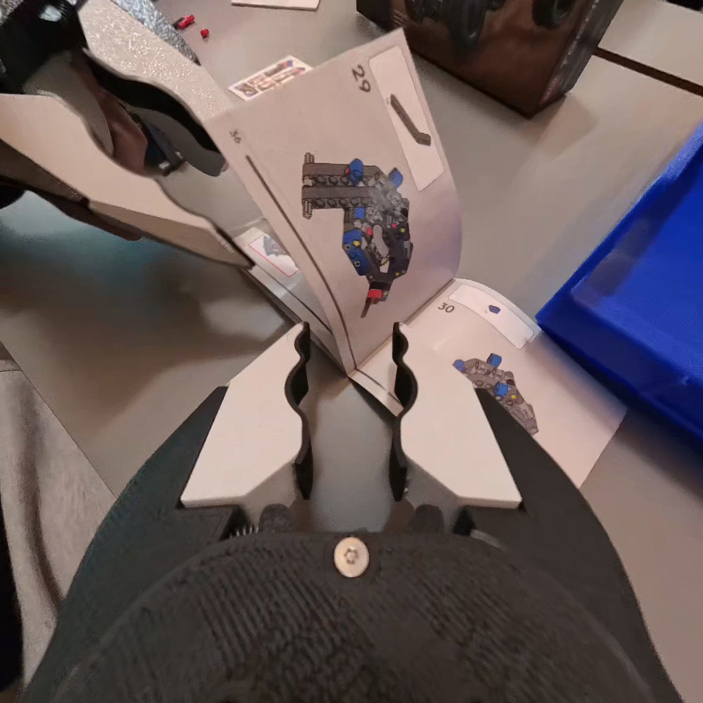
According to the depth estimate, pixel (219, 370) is 182 mm from the camera.
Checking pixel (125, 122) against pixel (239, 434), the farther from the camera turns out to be pixel (125, 122).
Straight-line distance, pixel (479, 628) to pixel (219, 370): 174 mm.
